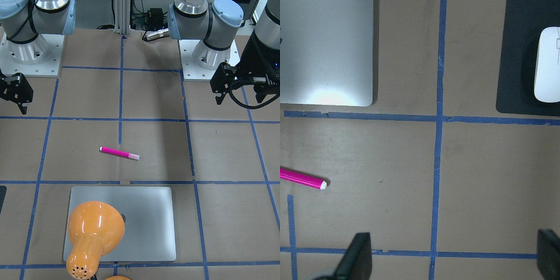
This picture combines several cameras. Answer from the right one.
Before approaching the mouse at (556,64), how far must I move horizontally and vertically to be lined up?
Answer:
right: 7 inches / up: 6 inches
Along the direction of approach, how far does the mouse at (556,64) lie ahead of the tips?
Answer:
10 inches
